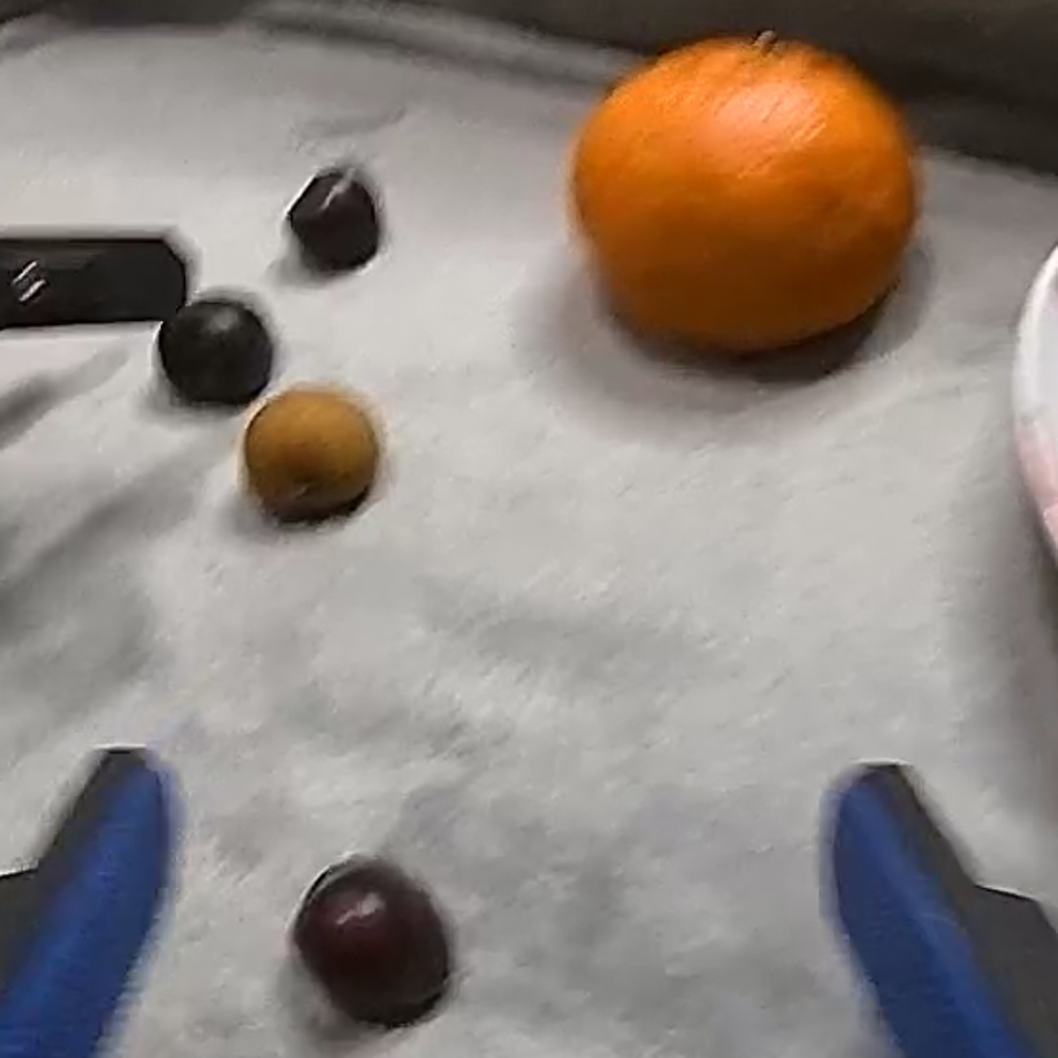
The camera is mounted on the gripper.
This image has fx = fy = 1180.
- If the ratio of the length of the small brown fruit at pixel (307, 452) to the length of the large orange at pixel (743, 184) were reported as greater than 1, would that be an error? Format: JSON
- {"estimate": "yes"}
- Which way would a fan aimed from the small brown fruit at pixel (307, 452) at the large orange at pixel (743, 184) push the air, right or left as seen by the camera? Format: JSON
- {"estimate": "right"}
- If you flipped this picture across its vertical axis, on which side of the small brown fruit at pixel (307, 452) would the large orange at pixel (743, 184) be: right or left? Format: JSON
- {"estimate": "left"}
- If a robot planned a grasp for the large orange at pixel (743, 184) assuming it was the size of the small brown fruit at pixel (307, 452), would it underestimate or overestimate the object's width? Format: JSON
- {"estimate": "underestimate"}
